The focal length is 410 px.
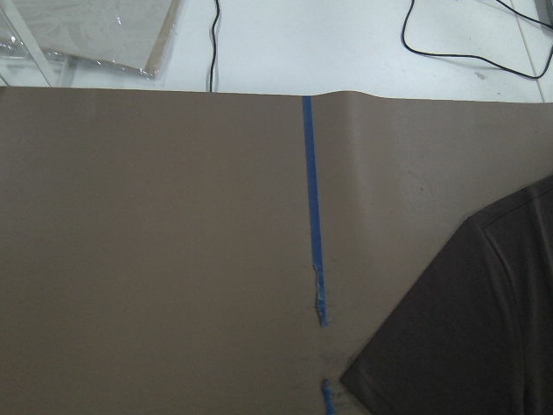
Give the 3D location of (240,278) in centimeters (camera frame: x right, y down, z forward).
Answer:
(-3.4, 6.8, 38.6)

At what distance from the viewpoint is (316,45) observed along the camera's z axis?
2.063 ft

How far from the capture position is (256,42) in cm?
61.8

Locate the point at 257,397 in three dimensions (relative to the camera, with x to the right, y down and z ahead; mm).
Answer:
(-16, 165, 350)

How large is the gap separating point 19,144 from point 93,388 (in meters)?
0.249

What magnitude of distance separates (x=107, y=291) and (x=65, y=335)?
4.9cm

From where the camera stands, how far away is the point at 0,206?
38.5cm

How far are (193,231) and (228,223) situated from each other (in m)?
0.035

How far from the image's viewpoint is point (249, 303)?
0.379 metres

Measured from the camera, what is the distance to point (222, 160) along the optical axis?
0.428m

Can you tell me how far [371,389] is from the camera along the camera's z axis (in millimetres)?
364

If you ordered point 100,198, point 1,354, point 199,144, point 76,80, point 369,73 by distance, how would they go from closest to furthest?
point 1,354 < point 100,198 < point 199,144 < point 76,80 < point 369,73

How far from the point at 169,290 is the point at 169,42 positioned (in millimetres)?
388

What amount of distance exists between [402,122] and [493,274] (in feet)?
0.628

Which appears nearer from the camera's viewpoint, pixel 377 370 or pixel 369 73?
pixel 377 370

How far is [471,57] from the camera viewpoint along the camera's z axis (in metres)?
0.655

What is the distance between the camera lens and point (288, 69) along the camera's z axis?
0.606 metres

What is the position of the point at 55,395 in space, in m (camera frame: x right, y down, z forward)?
(-0.183, 0.155, 0.334)

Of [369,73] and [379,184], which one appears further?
[369,73]

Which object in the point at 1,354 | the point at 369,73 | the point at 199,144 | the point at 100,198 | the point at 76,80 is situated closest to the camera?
the point at 1,354

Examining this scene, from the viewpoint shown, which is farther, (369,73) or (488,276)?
(369,73)

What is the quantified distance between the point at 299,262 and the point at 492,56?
51.5 centimetres

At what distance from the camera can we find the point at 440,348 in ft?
1.260
